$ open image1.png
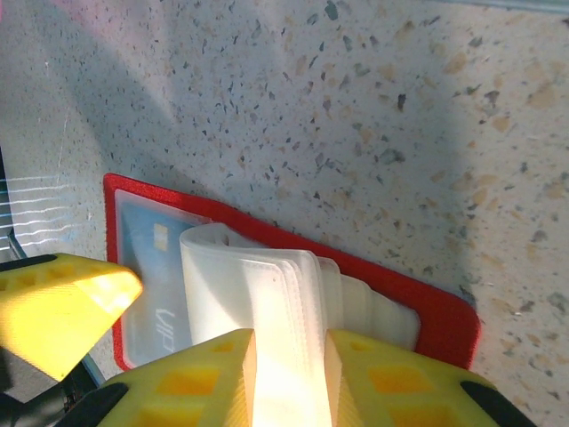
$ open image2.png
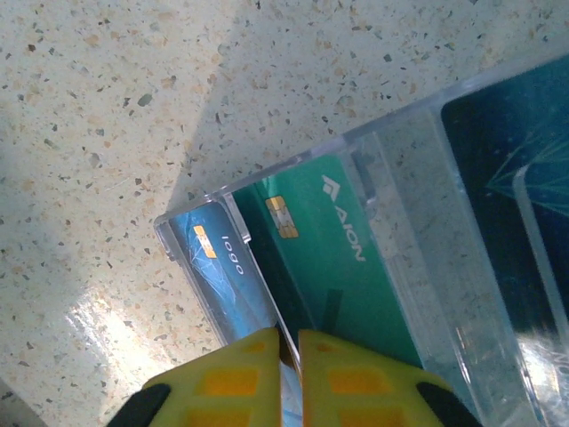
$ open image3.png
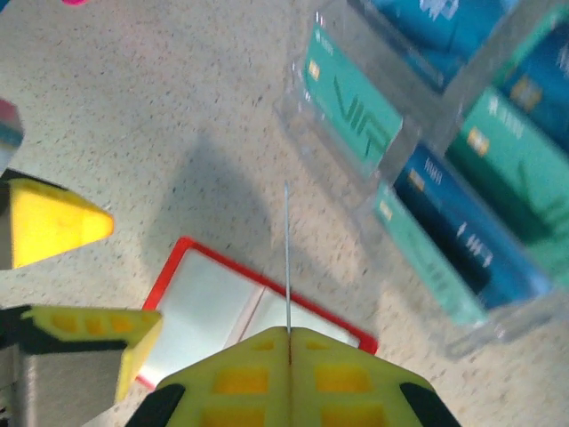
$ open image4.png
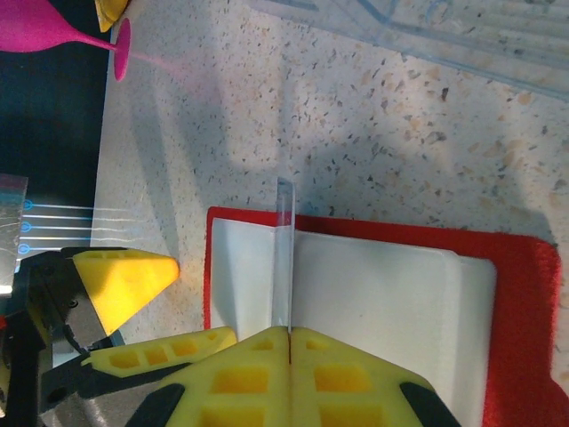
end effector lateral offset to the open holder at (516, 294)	Right 0.050 meters
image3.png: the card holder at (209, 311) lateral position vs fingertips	Left 0.055 meters
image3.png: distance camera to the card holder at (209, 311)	0.243 meters
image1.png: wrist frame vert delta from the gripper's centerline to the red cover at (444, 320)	Up 0.018 meters
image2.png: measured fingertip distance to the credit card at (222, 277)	0.031 meters
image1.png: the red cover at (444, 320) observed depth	0.076 meters
